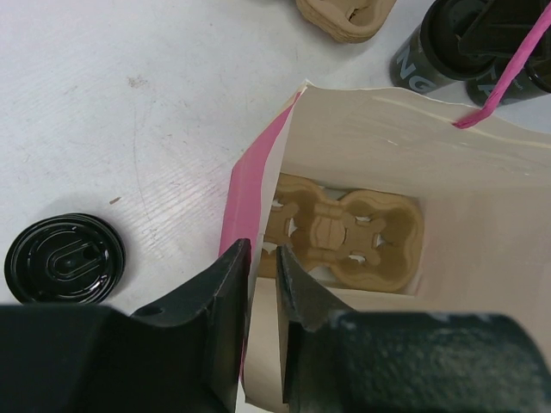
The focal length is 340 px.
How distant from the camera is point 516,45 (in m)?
0.262

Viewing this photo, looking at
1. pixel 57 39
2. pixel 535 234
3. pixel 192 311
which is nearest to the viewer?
pixel 192 311

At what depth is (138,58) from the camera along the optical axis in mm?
362

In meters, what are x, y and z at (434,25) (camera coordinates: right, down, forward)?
(0.157, -0.181, 0.327)

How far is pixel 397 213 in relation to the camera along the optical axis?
1.236 feet

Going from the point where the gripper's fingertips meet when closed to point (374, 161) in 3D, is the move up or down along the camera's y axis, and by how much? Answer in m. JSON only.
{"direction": "up", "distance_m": 0.056}

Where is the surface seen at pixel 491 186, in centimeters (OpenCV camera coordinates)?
(16.7, -1.9, 25.8)

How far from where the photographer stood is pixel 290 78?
0.398 metres

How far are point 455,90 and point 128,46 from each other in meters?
0.405

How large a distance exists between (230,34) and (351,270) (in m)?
0.297

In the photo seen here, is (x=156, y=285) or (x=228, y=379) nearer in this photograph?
(x=228, y=379)

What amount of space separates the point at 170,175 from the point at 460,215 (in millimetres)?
291

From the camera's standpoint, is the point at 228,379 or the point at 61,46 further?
the point at 61,46

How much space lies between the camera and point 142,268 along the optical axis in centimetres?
35.7

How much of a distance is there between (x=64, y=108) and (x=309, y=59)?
0.276m

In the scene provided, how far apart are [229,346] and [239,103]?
1.084 feet

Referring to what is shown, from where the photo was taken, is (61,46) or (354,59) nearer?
(61,46)

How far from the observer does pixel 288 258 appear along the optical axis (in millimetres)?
120

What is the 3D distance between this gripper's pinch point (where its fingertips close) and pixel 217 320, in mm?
73

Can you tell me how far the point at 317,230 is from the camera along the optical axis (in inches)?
13.95

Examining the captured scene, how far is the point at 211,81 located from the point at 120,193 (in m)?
0.158

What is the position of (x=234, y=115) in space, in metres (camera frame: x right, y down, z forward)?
(-0.044, -0.107, 0.383)

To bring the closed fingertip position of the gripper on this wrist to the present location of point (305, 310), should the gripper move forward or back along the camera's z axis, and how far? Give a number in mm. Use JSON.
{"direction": "back", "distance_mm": 74}

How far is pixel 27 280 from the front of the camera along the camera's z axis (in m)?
0.292

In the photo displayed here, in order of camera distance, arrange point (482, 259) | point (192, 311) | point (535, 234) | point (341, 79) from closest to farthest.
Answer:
point (192, 311) → point (535, 234) → point (482, 259) → point (341, 79)

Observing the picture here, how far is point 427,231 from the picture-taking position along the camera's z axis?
0.372m

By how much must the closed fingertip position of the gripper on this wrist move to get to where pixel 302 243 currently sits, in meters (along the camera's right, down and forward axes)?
(0.036, 0.018, 0.213)
